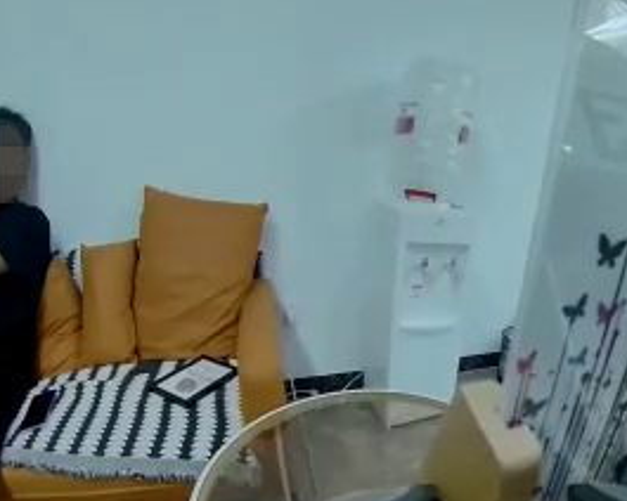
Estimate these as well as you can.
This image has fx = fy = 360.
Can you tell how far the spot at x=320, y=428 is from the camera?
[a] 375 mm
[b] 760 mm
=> b
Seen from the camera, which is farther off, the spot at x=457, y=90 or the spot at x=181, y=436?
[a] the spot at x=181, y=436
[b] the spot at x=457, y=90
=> b
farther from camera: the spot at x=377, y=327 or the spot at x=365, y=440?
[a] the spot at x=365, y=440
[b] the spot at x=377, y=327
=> b
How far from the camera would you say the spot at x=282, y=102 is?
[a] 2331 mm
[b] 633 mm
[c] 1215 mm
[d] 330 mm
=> c
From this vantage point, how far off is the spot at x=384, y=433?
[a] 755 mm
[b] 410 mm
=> a
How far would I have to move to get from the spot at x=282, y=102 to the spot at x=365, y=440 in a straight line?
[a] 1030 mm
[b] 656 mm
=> a
